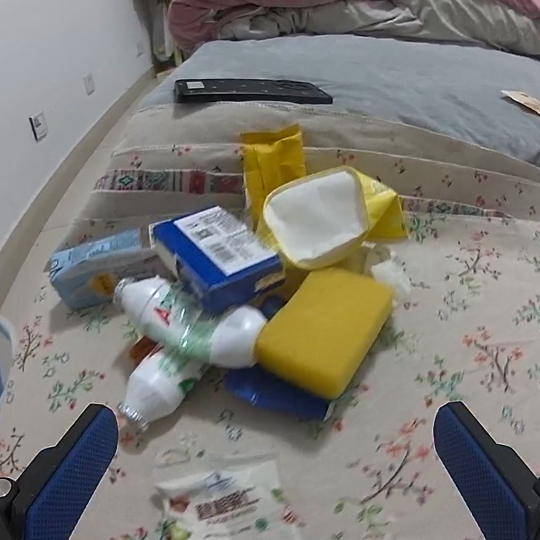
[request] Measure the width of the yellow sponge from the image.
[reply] 5.9 cm.
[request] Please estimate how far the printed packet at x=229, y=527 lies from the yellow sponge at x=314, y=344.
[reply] 12.2 cm.
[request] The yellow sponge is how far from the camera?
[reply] 22.2 cm.
